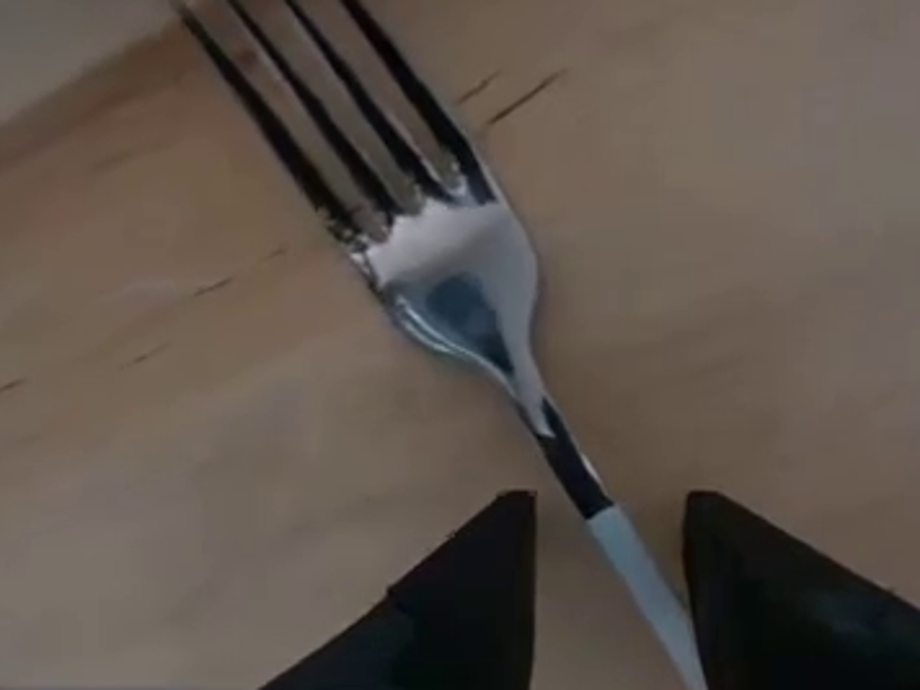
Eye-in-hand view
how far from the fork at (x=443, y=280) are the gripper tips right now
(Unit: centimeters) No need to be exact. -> 4
